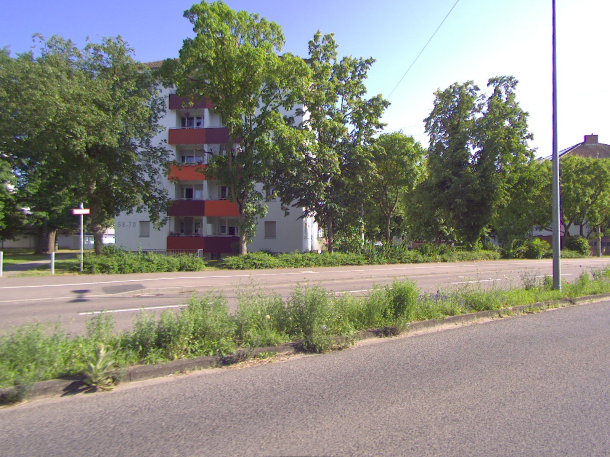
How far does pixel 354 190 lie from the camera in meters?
23.2

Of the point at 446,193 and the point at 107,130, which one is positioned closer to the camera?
the point at 107,130

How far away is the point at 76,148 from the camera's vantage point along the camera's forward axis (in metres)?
15.4

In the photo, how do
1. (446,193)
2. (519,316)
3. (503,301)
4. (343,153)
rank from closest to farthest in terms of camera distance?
(519,316)
(503,301)
(343,153)
(446,193)

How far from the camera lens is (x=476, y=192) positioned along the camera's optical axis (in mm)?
26425

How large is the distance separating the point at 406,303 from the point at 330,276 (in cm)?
912

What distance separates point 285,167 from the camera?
64.9 ft

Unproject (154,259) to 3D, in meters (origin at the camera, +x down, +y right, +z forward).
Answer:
(1.32, -6.70, 16.63)

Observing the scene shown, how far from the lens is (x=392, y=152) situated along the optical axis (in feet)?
73.4

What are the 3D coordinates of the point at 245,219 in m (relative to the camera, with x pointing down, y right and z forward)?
(-0.44, -3.08, 19.31)

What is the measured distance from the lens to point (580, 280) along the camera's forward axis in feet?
33.7

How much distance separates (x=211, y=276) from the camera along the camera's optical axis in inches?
551

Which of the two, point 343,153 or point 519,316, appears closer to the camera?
point 519,316

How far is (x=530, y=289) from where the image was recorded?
8.98 metres

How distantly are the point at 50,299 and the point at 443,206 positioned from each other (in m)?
25.0

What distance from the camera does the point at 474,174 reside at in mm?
27086

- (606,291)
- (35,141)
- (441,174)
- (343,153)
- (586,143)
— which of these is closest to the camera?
(606,291)

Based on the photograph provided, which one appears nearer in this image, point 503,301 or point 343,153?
point 503,301

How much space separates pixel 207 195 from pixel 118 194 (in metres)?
11.5

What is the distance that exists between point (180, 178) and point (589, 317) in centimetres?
2793

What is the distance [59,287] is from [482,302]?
11.5m

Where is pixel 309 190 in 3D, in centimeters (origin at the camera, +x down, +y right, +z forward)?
(-196, 21, 2030)

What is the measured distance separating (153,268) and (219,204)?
1249cm
